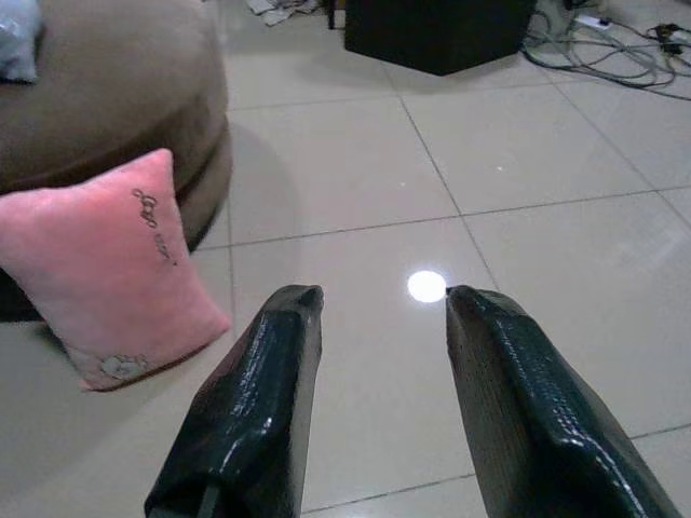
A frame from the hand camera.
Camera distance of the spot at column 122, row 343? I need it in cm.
71.8 cm.
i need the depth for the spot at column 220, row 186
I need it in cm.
102.5 cm.
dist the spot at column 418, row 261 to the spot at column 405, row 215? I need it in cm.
14.9 cm.
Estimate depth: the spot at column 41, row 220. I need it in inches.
23.1 in.
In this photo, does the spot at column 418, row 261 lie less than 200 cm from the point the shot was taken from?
Yes.
